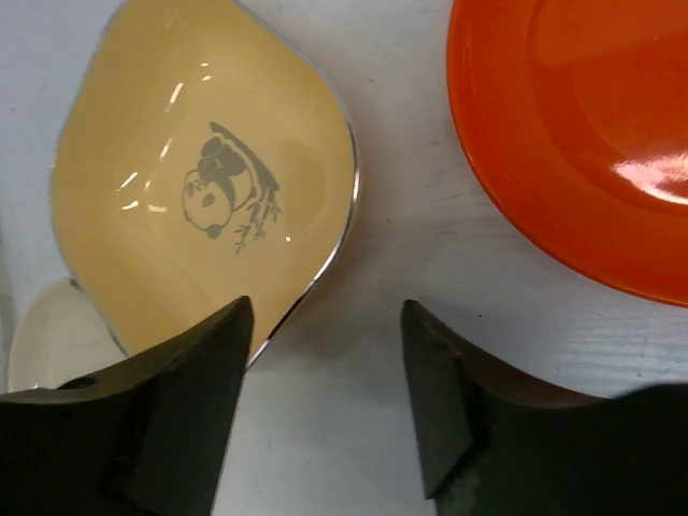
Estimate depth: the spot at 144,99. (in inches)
about 7.6 in
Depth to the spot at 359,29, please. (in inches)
about 6.4 in
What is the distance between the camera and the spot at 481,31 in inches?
about 5.2 in
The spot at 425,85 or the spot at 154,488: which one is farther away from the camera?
the spot at 425,85
